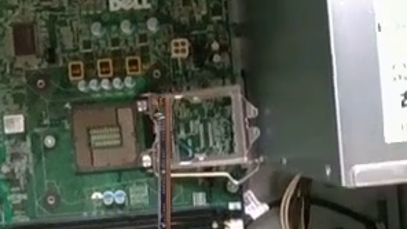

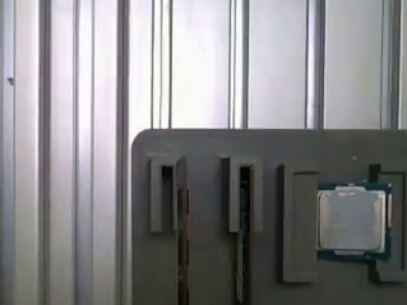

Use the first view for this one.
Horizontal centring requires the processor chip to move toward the right.
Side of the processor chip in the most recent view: right.
